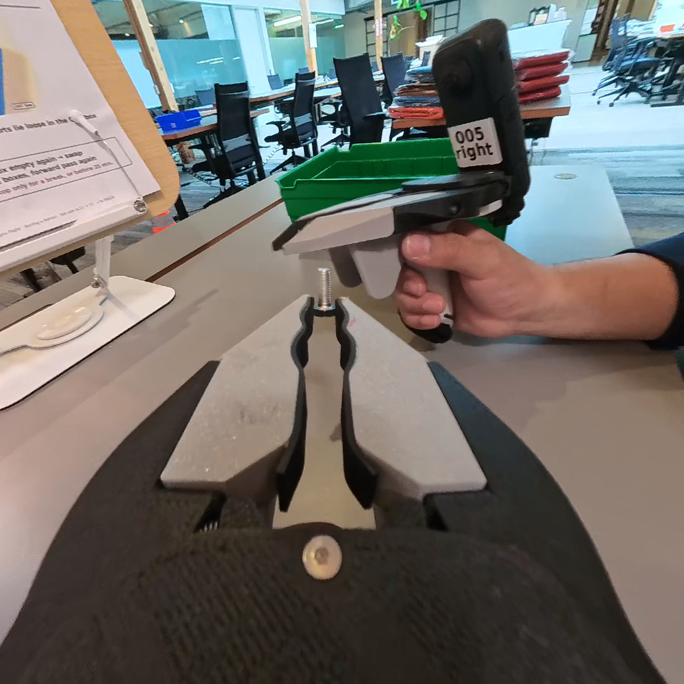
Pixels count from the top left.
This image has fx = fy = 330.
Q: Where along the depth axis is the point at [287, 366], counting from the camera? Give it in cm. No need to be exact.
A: approx. 9 centimetres
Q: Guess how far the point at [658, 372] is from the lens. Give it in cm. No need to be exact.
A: approx. 26 centimetres
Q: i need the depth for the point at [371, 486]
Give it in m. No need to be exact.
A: approx. 0.07 metres
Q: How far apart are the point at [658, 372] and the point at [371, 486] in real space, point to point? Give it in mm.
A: approx. 296 millimetres
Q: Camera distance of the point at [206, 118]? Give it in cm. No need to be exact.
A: approx. 282 centimetres
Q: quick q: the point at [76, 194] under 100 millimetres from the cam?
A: no
